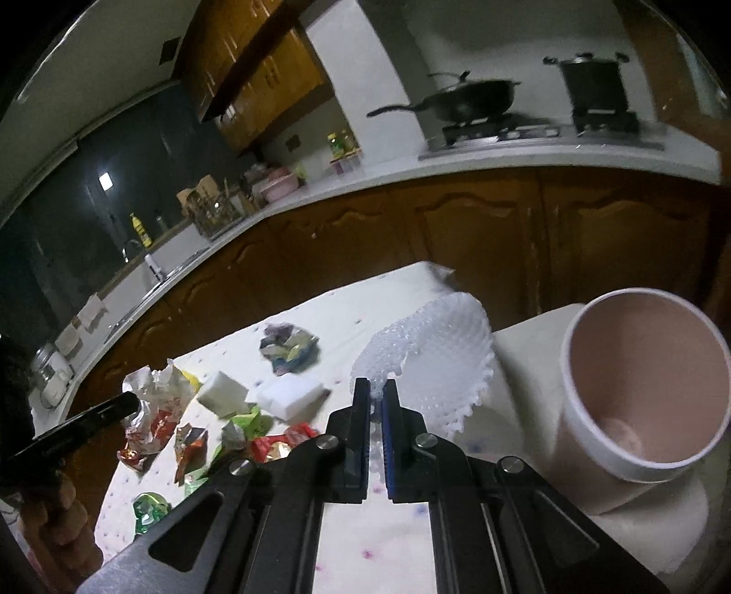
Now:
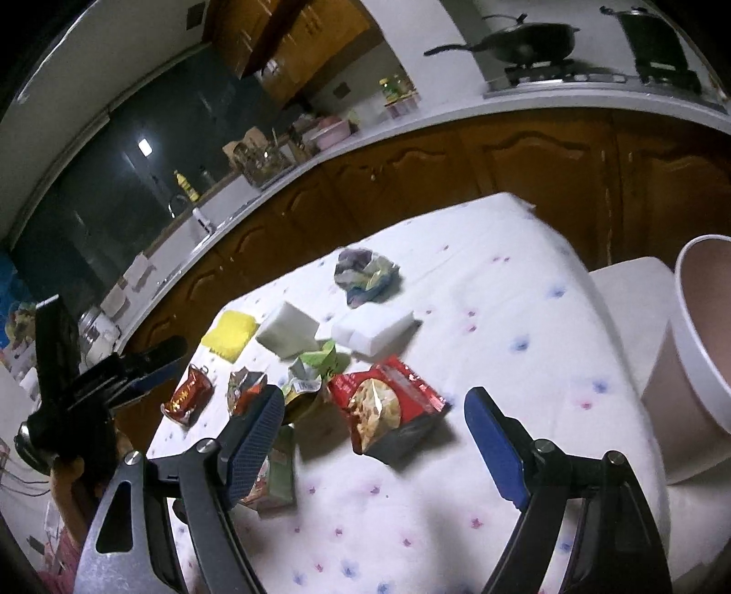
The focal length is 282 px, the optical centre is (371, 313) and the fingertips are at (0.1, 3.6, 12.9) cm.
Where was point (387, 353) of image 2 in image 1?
[302, 417]
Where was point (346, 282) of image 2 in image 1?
[270, 354]
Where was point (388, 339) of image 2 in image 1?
[301, 406]
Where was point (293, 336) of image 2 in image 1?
[227, 400]
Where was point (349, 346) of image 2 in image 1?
[270, 411]
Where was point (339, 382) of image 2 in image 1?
[258, 443]
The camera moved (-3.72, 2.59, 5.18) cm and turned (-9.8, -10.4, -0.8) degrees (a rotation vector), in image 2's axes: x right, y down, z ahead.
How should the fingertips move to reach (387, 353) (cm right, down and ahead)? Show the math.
In image 1: (302, 417)
Lens distortion: too large to triangulate
Estimated depth ~ 26.3 cm
Right of the camera = (x - centre x) * depth / focal length = (387 - 371) * 26.3 / 282 = 1.5 cm
Down from the camera = (y - centre y) * depth / focal length = (353 - 313) * 26.3 / 282 = 3.7 cm
From the fingertips = (right, down, depth) - fingertips = (1.5, 3.7, 26.3) - (0.1, 3.6, 12.9) = (1.4, 0.1, 13.4) cm
Between the fingers? no
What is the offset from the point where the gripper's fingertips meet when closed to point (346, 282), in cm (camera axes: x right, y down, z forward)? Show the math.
In image 1: (270, 354)
Lens distortion: too large to triangulate
Estimated depth ~ 32.0 cm
Right of the camera = (x - centre x) * depth / focal length = (346 - 371) * 32.0 / 282 = -2.8 cm
Down from the camera = (y - centre y) * depth / focal length = (282 - 313) * 32.0 / 282 = -3.5 cm
From the fingertips = (right, down, depth) - fingertips = (-2.8, -3.5, 32.0) - (0.1, 3.6, 12.9) = (-2.9, -7.1, 19.1) cm
Between the fingers? no
